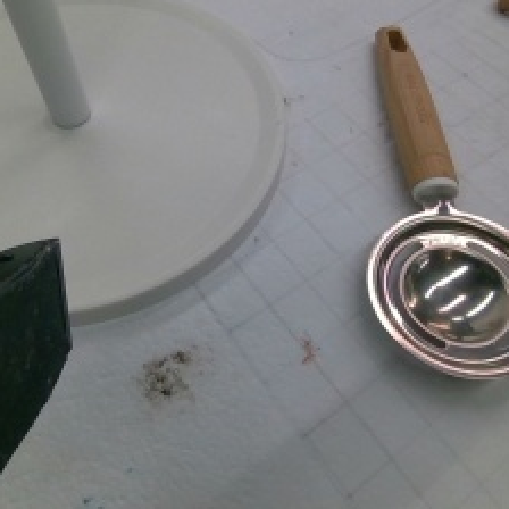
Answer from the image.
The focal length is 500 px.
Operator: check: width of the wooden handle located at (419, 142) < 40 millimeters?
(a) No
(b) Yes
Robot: (b)
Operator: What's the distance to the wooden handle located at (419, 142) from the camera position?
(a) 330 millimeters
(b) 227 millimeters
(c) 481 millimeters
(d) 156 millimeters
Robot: (b)
